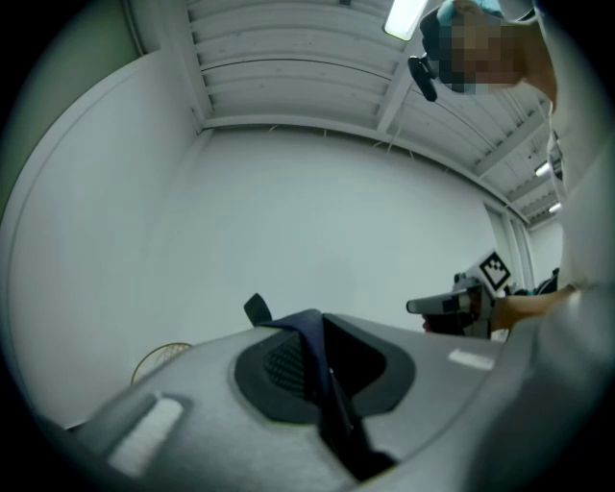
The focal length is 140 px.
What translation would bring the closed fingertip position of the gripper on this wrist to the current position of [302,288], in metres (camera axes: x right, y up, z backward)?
(-0.064, -0.241, -0.830)

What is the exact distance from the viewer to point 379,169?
1365 mm

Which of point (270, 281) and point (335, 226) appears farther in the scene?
point (335, 226)

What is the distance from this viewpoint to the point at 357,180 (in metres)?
1.276

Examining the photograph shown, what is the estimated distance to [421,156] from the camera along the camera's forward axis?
5.287ft

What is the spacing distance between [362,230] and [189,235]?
1.354 meters

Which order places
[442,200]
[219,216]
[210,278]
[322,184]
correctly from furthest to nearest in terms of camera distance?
[442,200] > [322,184] > [219,216] > [210,278]

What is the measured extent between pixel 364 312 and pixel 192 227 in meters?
1.433

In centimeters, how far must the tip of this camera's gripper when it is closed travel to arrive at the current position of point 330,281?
89.6

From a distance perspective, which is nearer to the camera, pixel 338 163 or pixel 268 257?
pixel 268 257

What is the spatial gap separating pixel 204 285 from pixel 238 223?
510 mm

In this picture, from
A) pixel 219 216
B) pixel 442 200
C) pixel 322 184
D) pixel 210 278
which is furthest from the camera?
pixel 442 200

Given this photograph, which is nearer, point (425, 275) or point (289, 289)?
point (289, 289)

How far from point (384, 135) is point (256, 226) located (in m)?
1.678

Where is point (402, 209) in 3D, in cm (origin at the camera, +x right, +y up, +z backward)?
(87.9, 33.5, -124.2)

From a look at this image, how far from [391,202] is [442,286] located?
0.953m

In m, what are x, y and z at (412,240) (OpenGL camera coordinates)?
(0.923, 0.036, -1.156)

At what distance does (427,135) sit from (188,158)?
9.175ft

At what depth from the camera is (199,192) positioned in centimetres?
103.3

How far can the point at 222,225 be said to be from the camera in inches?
38.84

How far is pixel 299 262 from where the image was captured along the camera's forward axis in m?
0.989

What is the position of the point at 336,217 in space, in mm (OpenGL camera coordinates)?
(207, 215, -1126)

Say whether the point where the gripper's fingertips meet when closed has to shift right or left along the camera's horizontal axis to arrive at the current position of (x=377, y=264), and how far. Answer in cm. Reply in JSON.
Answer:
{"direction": "right", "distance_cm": 50.2}

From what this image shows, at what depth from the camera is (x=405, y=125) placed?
1.266 m

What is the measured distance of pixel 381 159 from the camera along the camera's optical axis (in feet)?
4.666

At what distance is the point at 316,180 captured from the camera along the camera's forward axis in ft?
3.991

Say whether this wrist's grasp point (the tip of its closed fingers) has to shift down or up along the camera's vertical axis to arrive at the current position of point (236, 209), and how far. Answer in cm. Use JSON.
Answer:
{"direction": "up", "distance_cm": 32.4}
